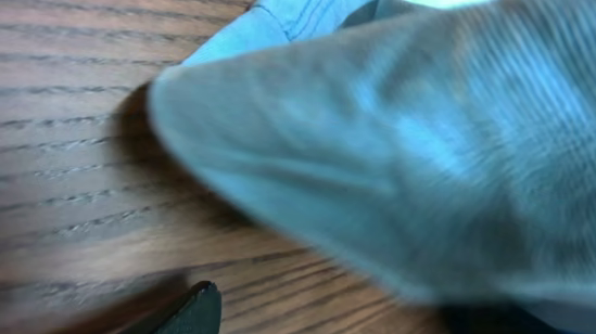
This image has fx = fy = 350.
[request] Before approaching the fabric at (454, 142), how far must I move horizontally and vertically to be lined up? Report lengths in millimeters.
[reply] 23 right, then 46 up
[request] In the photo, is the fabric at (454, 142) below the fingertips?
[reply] no
